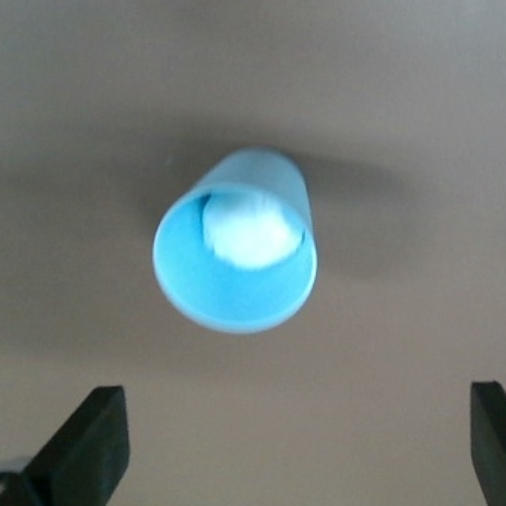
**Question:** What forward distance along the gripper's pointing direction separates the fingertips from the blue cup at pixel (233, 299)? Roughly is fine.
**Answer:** 14 centimeters

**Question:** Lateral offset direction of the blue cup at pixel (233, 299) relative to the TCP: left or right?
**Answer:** left

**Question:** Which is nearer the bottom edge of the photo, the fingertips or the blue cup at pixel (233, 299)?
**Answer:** the fingertips

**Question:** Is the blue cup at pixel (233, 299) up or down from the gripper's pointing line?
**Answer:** down

